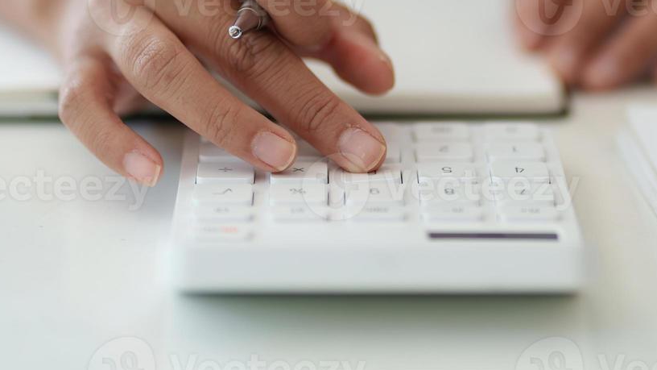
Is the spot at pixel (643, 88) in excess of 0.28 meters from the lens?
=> Yes
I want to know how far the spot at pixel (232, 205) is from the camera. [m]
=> 0.368 meters
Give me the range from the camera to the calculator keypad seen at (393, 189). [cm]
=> 37.8 centimeters
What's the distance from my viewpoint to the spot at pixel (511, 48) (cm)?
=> 48.2 centimeters
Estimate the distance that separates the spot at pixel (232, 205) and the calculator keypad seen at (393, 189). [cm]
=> 4.1 centimeters
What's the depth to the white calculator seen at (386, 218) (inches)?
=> 14.4 inches
